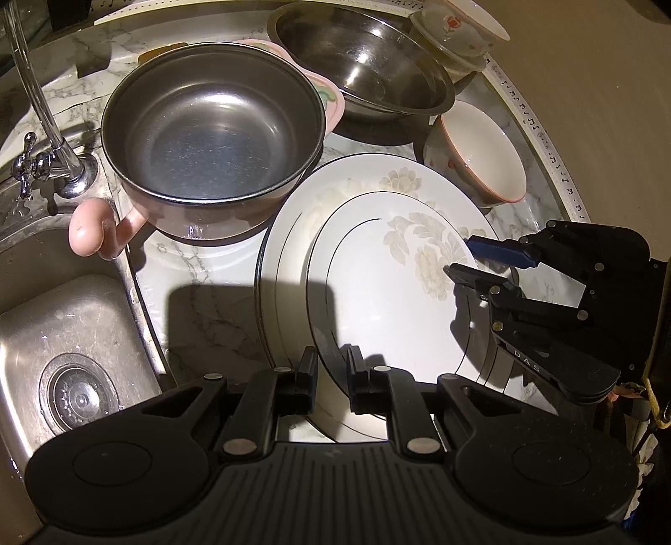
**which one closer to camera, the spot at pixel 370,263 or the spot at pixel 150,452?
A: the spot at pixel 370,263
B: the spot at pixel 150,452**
B

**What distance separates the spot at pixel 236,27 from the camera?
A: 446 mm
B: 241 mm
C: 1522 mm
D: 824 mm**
B

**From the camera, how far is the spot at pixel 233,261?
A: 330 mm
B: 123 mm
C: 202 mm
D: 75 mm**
C

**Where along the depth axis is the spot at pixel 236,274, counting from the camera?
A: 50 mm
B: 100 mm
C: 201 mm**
C

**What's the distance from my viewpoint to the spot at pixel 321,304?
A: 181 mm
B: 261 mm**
A

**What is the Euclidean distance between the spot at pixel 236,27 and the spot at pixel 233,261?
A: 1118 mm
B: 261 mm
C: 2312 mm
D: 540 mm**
B

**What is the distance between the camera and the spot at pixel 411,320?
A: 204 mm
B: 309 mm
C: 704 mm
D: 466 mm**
A

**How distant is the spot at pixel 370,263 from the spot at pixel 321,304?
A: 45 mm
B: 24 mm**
A

